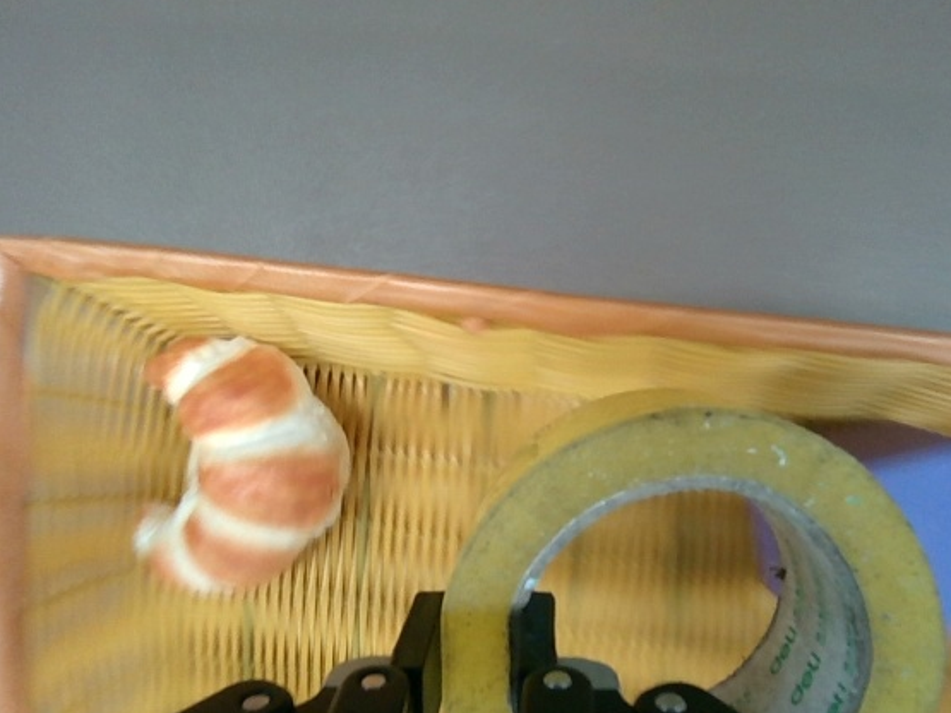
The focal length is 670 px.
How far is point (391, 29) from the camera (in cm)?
26.3
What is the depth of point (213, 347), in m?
0.249
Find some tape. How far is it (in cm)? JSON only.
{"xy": [696, 590], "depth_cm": 28.9}
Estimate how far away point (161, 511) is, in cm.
26.7
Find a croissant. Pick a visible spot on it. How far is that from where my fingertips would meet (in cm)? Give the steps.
Where the fingertips would meet: at (481, 657), depth ≈ 16.4 cm
Croissant: at (242, 463), depth ≈ 23.5 cm
Ahead = object depth − fingertip depth = 23.5 − 16.4 = 7.1 cm
Right of the fingertips ≈ -8.9 cm
Down from the fingertips ≈ -4.2 cm
Total distance = √(ahead² + right² + down²) = √(7.1² + (-8.9)² + (-4.2)²) = 12.1 cm
